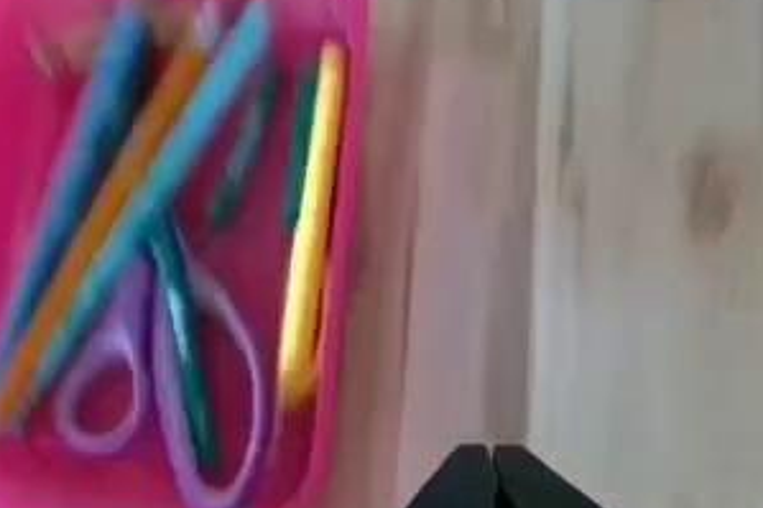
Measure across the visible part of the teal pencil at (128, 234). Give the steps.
Actual size ≈ 19.0 cm
Edges: (16, 417), (269, 6)
Size in the image = √((269 - 16)² + (417 - 6)²) = 483 px
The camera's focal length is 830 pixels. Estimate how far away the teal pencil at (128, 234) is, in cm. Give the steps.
Depth = focal length × actual size / size in the image = 830 × 19.0 / 483 = 32.7 cm
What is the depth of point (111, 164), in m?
0.322
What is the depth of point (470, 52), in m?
0.334
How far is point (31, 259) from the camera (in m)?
0.309
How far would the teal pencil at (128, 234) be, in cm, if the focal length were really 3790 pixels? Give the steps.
Depth = focal length × actual size / size in the image = 3790 × 19.0 / 483 = 149.1 cm
